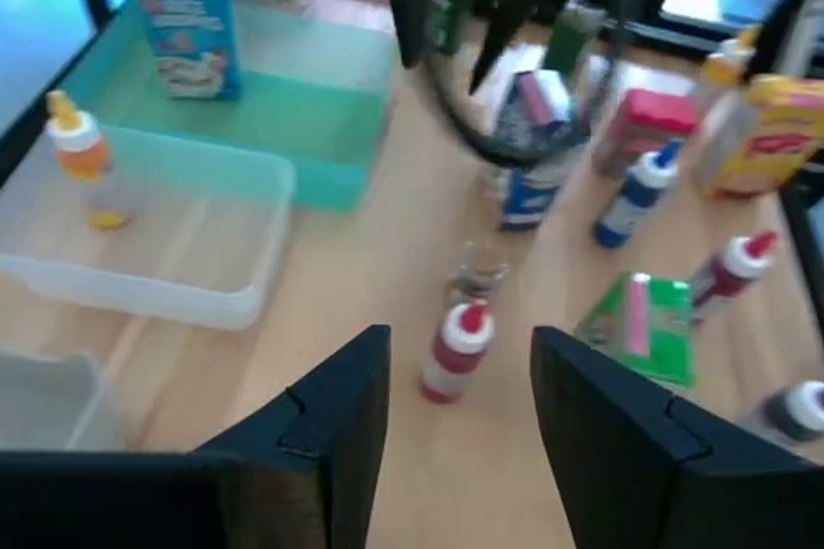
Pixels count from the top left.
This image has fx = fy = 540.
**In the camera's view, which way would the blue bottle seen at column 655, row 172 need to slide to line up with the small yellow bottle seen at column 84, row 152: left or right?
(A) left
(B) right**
(A)

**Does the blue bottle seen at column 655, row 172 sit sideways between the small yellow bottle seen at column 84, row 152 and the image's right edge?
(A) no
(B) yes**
(B)

